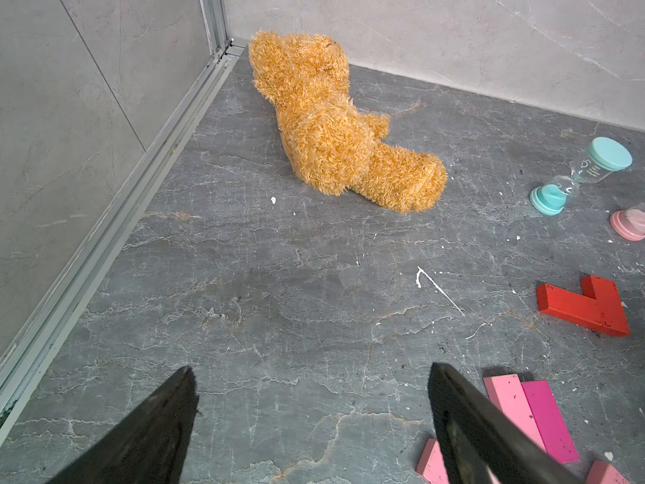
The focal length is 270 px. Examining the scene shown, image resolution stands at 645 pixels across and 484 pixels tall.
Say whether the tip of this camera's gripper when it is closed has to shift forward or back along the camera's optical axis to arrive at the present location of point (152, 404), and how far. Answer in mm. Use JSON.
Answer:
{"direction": "back", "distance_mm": 21}

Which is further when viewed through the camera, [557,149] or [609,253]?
[557,149]

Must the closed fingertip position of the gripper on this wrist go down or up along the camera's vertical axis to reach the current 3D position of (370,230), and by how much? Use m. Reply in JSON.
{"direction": "up", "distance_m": 0.062}

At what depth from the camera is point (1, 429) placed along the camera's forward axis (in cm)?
22.4

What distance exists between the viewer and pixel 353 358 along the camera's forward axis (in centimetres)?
27.7

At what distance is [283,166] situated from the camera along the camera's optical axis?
1.229 feet

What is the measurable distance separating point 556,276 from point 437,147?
0.226 m

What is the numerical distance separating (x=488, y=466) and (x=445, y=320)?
10.37 inches

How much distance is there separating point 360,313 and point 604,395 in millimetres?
260

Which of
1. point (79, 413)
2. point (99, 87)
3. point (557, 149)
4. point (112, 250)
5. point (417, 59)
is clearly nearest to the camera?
point (79, 413)

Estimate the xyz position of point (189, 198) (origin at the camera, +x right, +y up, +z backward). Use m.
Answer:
(-0.170, 0.053, -0.338)

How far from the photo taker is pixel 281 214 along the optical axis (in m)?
0.340

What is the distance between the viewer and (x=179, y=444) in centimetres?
8.7

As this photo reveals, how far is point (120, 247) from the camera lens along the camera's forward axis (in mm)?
302

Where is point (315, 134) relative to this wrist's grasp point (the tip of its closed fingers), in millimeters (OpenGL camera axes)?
(-3, 124, -107)

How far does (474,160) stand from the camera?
417 millimetres

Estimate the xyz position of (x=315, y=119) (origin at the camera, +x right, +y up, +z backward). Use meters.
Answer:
(-0.006, 0.089, -0.205)

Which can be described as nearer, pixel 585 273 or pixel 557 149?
pixel 585 273

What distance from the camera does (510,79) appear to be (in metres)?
0.494

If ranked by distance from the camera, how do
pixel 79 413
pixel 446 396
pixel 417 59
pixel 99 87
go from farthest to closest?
1. pixel 417 59
2. pixel 99 87
3. pixel 79 413
4. pixel 446 396

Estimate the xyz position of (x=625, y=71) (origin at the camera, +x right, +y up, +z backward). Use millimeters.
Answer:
(507, 267, -456)

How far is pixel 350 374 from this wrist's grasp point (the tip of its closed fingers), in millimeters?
192

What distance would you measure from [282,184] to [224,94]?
0.198m

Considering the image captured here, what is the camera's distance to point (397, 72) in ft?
1.673

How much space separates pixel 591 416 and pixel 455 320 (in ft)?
0.482

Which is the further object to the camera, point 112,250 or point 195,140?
point 195,140
